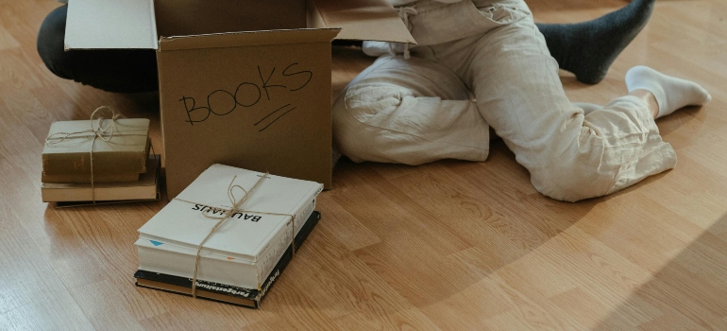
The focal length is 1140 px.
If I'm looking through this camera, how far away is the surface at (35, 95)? It's 276.1 cm away.
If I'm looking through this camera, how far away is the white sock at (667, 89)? It's 270.6 cm away.
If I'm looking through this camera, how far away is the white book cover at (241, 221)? It's 209.7 cm away.
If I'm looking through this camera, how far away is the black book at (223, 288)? It's 203.1 cm away.
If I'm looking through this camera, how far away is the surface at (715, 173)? It's 251.7 cm away.
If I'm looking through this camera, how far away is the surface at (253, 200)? It's 216.9 cm away.
